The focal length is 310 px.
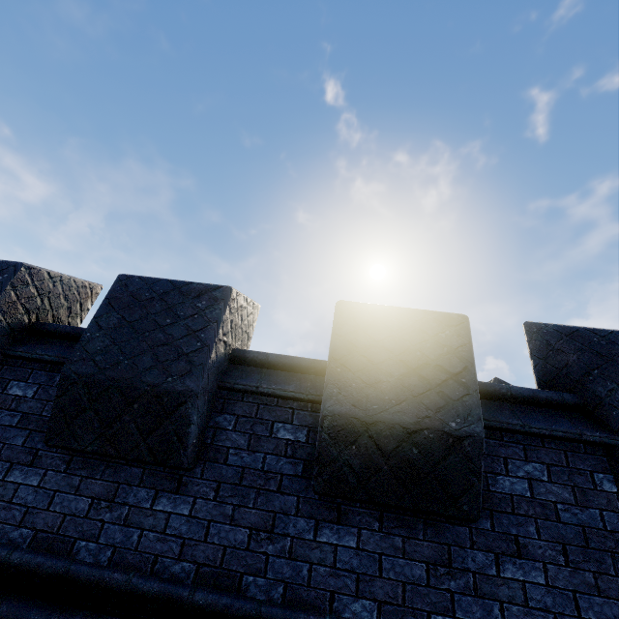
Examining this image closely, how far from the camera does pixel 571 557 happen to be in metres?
2.53

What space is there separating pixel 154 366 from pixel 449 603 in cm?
313

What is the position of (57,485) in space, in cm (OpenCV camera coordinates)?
(-235, 164, 289)

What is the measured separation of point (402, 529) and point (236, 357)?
7.50 ft

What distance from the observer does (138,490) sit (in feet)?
9.36

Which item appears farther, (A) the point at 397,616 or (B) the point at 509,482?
(B) the point at 509,482

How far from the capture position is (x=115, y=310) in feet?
10.6

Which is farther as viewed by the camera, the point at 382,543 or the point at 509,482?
the point at 509,482

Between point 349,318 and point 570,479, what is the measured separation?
2.46 meters

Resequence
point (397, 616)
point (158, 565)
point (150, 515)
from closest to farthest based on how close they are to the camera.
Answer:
point (397, 616) → point (158, 565) → point (150, 515)

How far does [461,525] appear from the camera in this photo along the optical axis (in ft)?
8.72

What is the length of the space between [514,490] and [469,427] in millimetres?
833

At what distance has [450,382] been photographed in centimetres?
279

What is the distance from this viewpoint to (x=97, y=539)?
8.77 feet

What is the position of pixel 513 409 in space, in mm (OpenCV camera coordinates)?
(2083, 1024, 3166)

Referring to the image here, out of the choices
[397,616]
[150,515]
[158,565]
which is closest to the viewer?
[397,616]

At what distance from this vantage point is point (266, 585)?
249cm

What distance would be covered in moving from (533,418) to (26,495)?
4869mm

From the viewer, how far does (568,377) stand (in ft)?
11.1

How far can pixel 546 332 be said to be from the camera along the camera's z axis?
373 centimetres

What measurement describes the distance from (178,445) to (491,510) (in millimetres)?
2805

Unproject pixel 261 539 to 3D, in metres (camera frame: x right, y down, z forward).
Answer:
(-0.41, 1.96, 2.64)

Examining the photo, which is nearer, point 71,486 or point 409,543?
point 409,543
